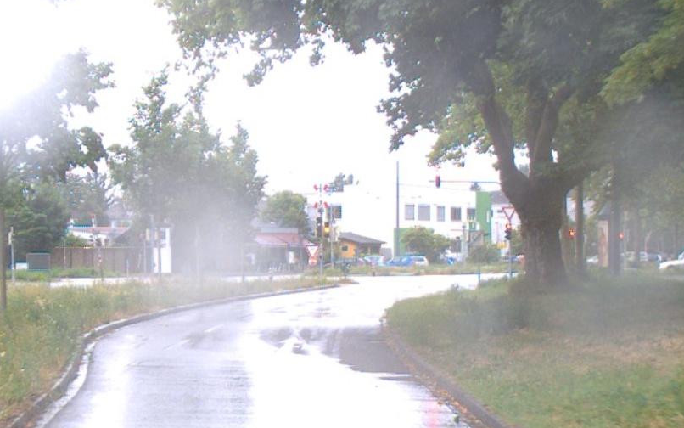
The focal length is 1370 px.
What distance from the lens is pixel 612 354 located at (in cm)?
1692

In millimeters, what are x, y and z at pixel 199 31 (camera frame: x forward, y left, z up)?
(28699, 2978, 3640)

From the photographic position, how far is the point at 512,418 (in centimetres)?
1258

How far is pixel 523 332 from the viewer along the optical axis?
73.1 feet

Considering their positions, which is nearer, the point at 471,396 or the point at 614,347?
the point at 471,396

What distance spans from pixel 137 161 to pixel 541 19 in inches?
1067

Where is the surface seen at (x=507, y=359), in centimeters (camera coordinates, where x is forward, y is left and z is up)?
(1837, -217, -183)

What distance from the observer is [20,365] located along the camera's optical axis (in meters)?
15.1

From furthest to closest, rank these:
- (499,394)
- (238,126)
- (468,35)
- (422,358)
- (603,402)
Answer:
(238,126) → (468,35) → (422,358) → (499,394) → (603,402)

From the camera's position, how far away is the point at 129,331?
2795cm

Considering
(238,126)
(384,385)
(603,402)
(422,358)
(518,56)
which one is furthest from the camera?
(238,126)

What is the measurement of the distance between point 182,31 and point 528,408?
680 inches

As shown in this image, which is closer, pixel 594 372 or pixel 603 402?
pixel 603 402

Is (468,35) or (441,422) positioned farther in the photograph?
(468,35)

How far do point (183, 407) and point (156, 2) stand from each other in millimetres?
16477

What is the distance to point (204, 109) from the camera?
4960 centimetres

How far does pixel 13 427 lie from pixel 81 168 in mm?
12658

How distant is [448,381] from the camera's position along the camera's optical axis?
57.0 ft

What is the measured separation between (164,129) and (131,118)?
3.75 feet

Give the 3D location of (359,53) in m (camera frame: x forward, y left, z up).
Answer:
(23.03, -0.28, 2.54)

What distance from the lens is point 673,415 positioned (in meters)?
11.2

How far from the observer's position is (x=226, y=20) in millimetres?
27100

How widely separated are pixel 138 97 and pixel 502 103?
1174cm
